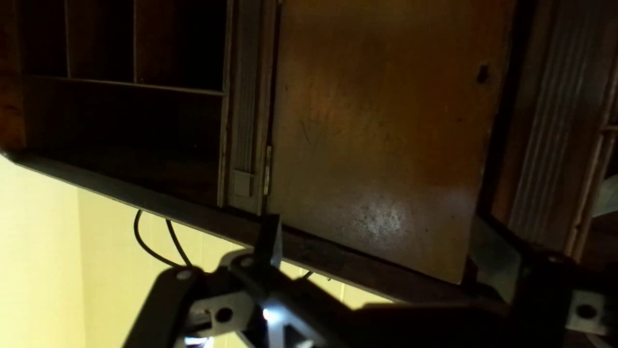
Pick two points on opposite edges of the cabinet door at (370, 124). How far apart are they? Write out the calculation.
Real size: about 14.2 cm
Opposite edges: (275, 110), (487, 142)
Size in the image = sqrt((487 - 275)^2 + (142 - 110)^2) = 214 px
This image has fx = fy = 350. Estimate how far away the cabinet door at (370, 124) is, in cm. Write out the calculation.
Depth = focal length * real size / size in the image = 350 * 14.2 / 214 = 23.2 cm
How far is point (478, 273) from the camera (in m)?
0.201
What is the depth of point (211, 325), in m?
0.113
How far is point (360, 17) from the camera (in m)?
0.215
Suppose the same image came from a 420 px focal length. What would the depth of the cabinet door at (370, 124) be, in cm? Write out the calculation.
Depth = focal length * real size / size in the image = 420 * 14.2 / 214 = 27.9 cm
